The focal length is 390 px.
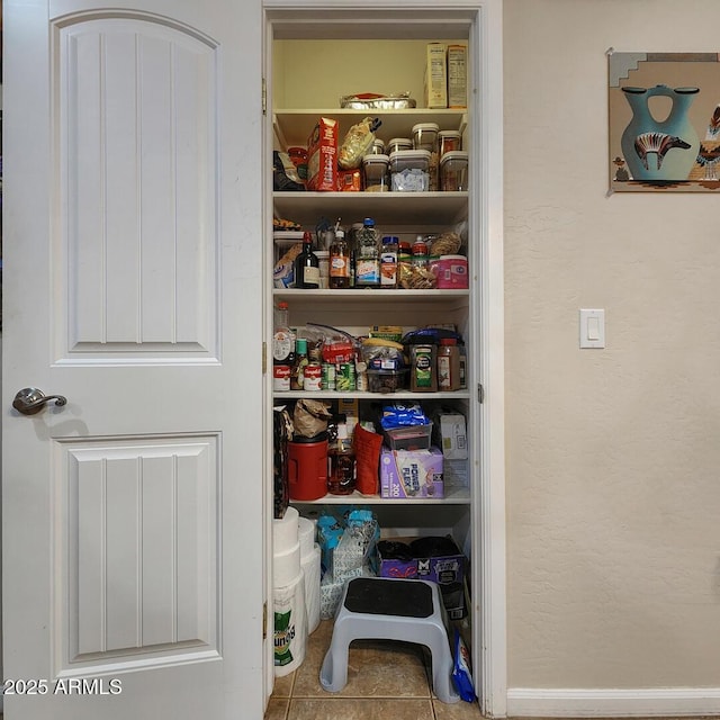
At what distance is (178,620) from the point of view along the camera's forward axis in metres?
1.07

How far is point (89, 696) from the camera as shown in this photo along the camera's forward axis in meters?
1.03

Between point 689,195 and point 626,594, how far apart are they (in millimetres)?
1203

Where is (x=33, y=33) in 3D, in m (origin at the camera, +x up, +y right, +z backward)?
(0.83, -0.83, -1.00)

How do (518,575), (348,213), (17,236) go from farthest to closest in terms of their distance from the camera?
(348,213) → (518,575) → (17,236)

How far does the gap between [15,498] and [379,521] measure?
1418 millimetres

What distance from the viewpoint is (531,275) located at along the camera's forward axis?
3.85ft

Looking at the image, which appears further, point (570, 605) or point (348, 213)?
point (348, 213)

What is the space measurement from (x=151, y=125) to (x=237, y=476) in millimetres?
965

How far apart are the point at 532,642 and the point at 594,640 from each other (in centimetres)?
19

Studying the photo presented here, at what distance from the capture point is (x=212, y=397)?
107cm

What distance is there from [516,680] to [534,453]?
682mm

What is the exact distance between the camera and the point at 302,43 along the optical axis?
1997mm

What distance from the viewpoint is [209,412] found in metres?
1.07

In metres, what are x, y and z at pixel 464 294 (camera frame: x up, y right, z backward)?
(0.25, 0.39, -1.48)

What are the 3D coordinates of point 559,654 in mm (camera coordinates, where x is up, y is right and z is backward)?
(-882, 599, -1180)

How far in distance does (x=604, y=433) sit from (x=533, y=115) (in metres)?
0.97

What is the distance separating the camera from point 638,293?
1.17 metres

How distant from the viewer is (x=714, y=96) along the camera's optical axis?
3.78ft

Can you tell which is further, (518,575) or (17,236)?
(518,575)

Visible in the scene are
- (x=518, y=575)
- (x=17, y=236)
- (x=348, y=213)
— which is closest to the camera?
(x=17, y=236)

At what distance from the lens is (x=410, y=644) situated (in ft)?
4.76
